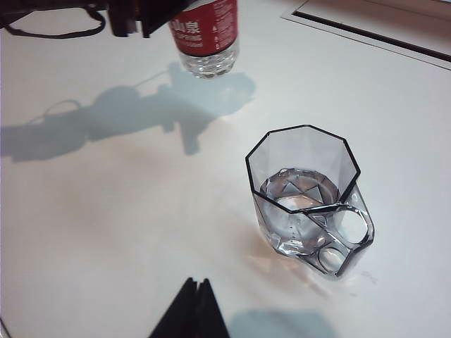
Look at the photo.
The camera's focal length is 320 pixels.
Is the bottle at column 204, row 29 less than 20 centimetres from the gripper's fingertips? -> No.
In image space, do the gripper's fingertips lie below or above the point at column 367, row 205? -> Below.
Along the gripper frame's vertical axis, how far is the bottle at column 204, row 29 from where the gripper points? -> Up by 3.7 centimetres.
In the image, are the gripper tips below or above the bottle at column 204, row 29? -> Below.
